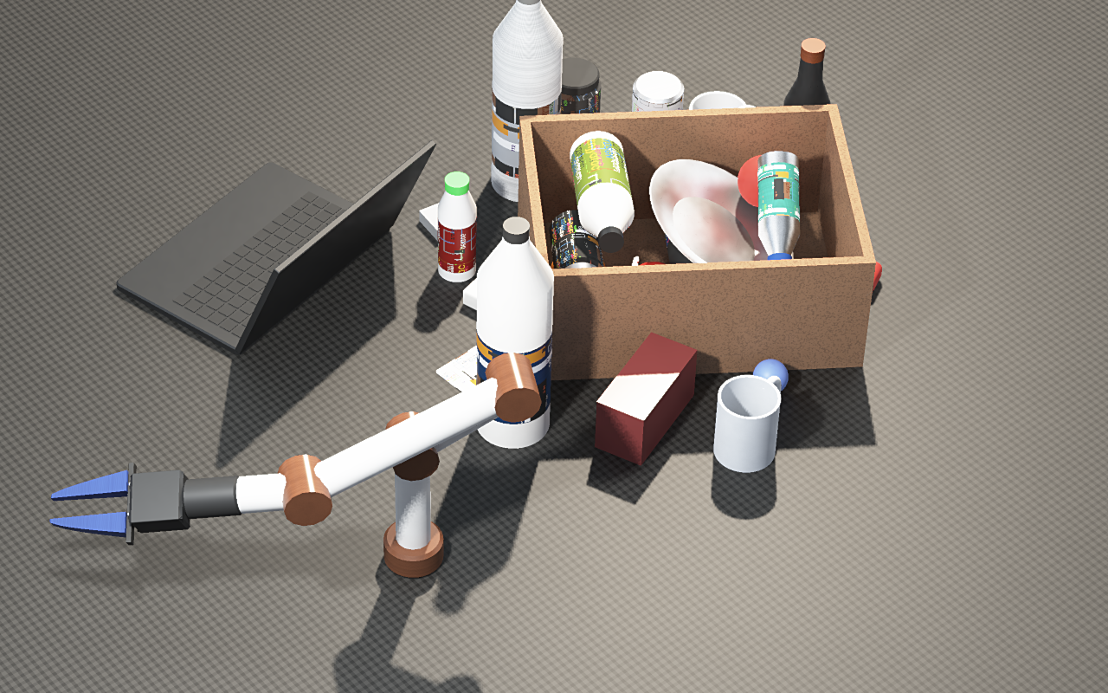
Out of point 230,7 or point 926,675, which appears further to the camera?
point 230,7

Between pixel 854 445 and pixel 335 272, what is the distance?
2.267 ft

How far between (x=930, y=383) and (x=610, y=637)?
574 millimetres

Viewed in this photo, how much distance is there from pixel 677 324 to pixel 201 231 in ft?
2.110

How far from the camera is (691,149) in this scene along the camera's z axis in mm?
3791

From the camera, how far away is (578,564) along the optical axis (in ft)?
11.246

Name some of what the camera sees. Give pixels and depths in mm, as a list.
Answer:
- bottle (778, 204): 3642 mm
- plate (705, 213): 3724 mm

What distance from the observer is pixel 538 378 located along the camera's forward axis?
137.69 inches

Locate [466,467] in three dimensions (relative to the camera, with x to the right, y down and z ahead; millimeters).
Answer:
(-103, 142, 3536)

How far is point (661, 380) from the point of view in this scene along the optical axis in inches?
139.45

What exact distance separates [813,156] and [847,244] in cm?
18.4

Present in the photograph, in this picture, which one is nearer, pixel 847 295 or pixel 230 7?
pixel 847 295

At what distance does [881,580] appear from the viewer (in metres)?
3.420

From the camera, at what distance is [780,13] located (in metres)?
4.194

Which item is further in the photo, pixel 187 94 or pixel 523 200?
pixel 187 94

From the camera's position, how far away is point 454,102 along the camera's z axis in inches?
158.81

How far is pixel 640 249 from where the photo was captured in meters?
3.821

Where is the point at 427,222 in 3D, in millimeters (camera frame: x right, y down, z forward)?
(-162, -159, 3835)
